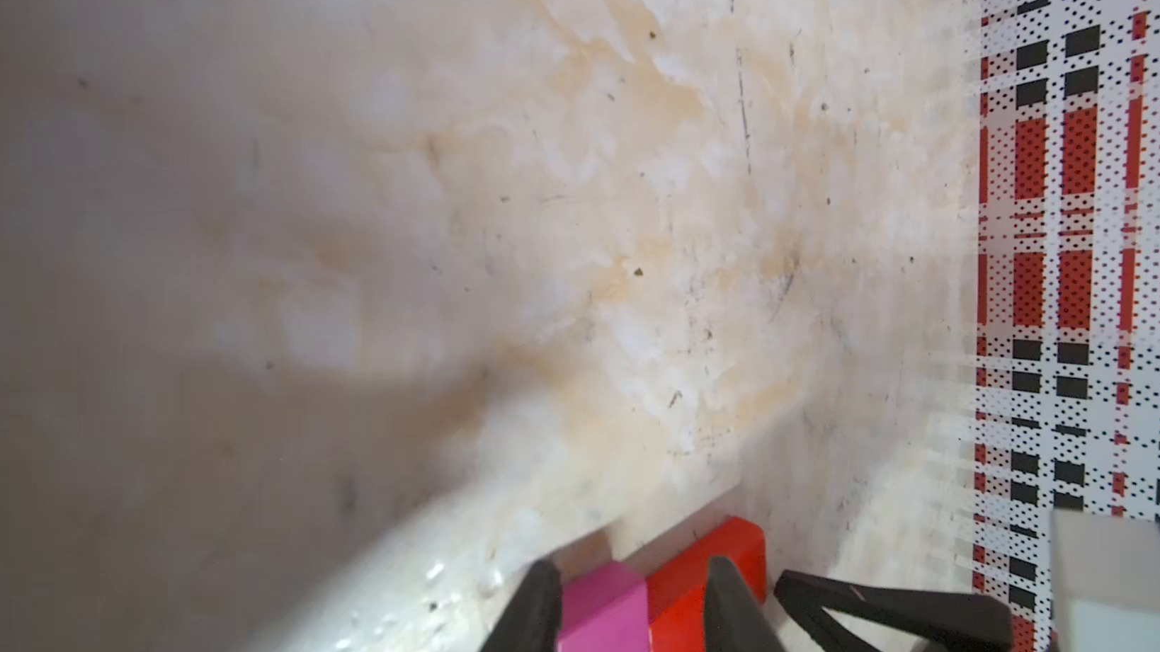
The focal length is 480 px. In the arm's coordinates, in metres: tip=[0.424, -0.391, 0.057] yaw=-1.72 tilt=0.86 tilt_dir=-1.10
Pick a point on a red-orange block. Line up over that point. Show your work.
Red-orange block: pixel (675, 585)
Spot straight below the gripper: (524, 522)
Offset right in the image ≈ 0.049 m
Offset up in the image ≈ -0.032 m
Image right, in the arm's axes = (cos(yaw), sin(yaw)) = (cos(-1.72), sin(-1.72)) = (-0.149, -0.989)
Image up, in the arm's axes = (-sin(yaw), cos(yaw)) = (0.989, -0.149)
Move = offset right × image right + offset up × image up = 0.049 × (-0.149, -0.989) + (-0.032) × (0.989, -0.149) = (-0.039, -0.044) m
Target = tip + move = (0.424, -0.391) + (-0.039, -0.044) = (0.385, -0.435) m
Length of the move = √((-0.039)² + (-0.044)²) = 0.059 m
Lined up to begin with (within 0.02 m)? 0.059 ≥ 0.02, so no
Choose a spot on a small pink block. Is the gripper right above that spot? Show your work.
Small pink block: pixel (604, 624)
Spot straight below the gripper: (524, 522)
Offset right in the image ≈ 0.015 m
Offset up in the image ≈ -0.026 m
Image right, in the arm's axes = (cos(yaw), sin(yaw)) = (cos(-1.72), sin(-1.72)) = (-0.149, -0.989)
Image up, in the arm's axes = (-sin(yaw), cos(yaw)) = (0.989, -0.149)
Move = offset right × image right + offset up × image up = 0.015 × (-0.149, -0.989) + (-0.026) × (0.989, -0.149) = (-0.028, -0.011) m
Target = tip + move = (0.424, -0.391) + (-0.028, -0.011) = (0.396, -0.402) m
Length of the move = √((-0.028)² + (-0.011)²) = 0.030 m
Lined up (within 0.02 m)? 0.030 ≥ 0.02, so no
